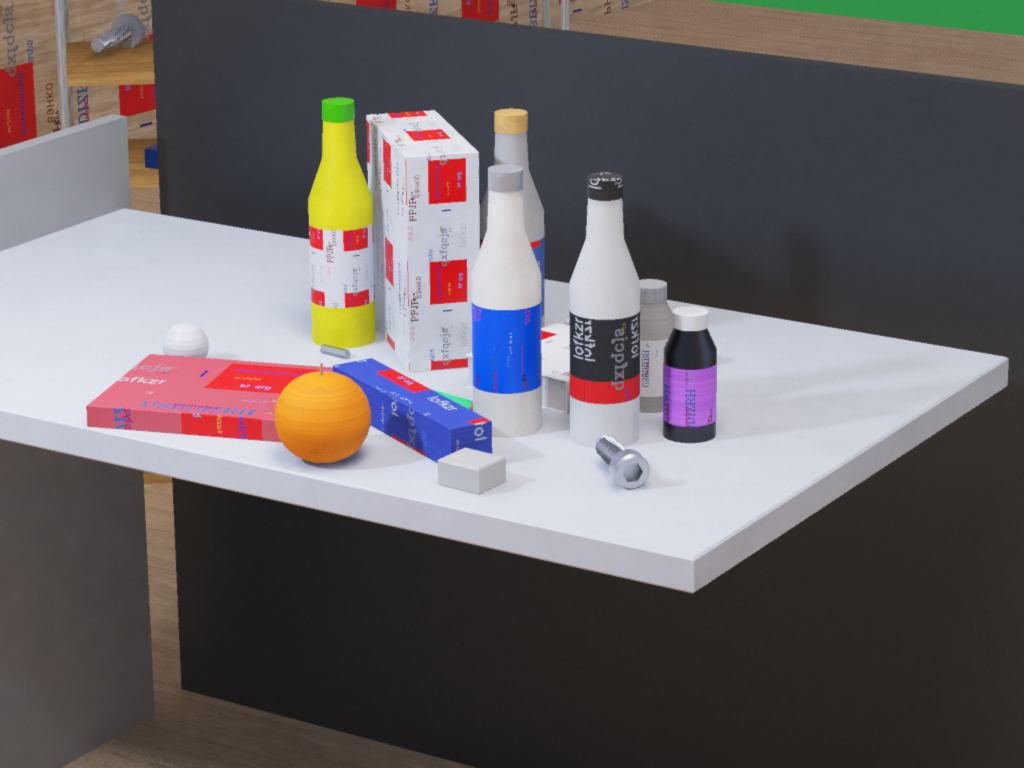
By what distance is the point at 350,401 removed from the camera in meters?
2.586

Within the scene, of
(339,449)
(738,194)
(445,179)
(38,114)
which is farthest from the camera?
(38,114)

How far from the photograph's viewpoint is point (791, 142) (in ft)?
9.984

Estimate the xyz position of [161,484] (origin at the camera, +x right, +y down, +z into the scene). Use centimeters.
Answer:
(-49.2, 14.1, 436.2)

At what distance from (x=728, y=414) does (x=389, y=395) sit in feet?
0.993

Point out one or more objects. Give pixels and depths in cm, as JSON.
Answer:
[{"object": "bottle", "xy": [507, 314], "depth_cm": 264.0}]

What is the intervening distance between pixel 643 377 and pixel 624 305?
0.131 metres

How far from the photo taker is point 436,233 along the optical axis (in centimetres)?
281.5

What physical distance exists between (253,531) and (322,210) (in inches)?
29.93

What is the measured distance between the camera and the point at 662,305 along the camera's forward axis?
271.8 cm

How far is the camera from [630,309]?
8.584ft

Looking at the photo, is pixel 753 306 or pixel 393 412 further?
pixel 753 306

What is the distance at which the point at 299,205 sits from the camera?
339.4 centimetres

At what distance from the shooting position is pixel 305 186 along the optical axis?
338.2cm

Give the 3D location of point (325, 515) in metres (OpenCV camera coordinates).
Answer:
(-0.210, 0.148, 3.493)

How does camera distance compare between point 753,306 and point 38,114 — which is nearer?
point 753,306

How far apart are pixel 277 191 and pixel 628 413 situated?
2.864 ft

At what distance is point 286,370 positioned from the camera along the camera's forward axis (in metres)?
2.793
